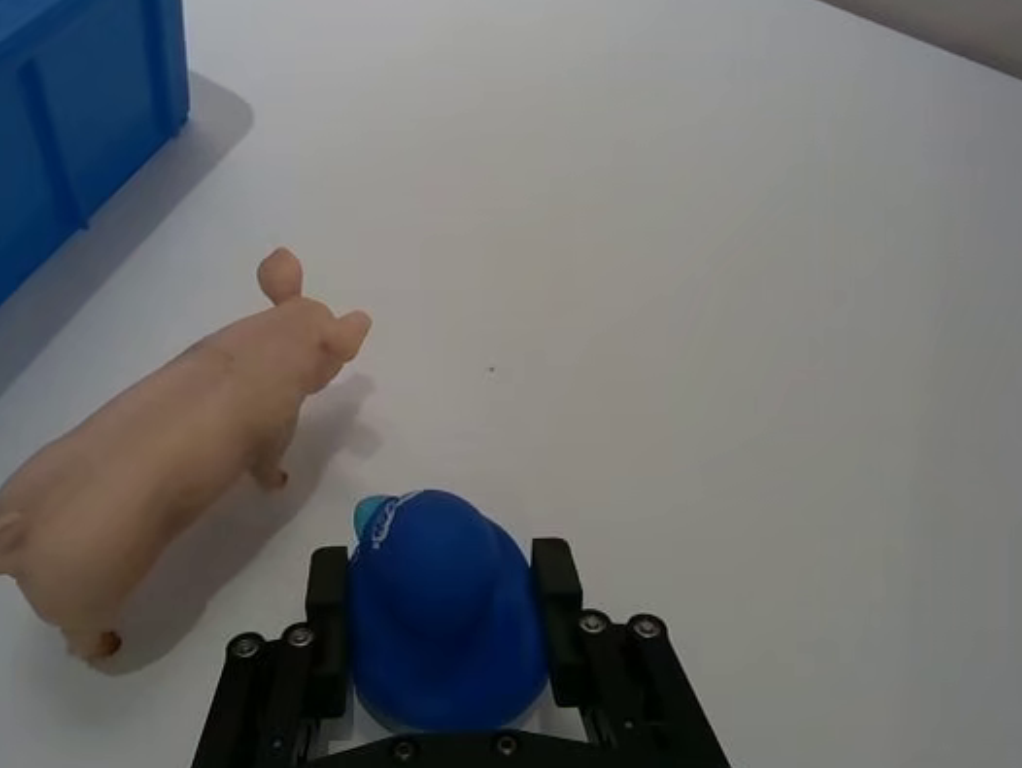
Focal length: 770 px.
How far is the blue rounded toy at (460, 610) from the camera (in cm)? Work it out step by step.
Real size ≈ 3.7 cm
Endpoints: (351, 616), (535, 606)
Size in pixels = sqrt((535 - 351)^2 + (616 - 606)^2) = 184 px
Distance from the camera = focal length * real size / size in pixels = 770 * 3.7 / 184 = 15.5 cm
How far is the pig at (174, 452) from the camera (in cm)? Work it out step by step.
Real size ≈ 8.2 cm
Endpoints: (27, 600), (324, 304)
Size in pixels = sqrt((324 - 27)^2 + (600 - 304)^2) = 419 px
Distance from the camera = focal length * real size / size in pixels = 770 * 8.2 / 419 = 15.1 cm
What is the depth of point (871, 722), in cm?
18.4
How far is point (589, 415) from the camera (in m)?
0.222
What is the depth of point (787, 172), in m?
0.298
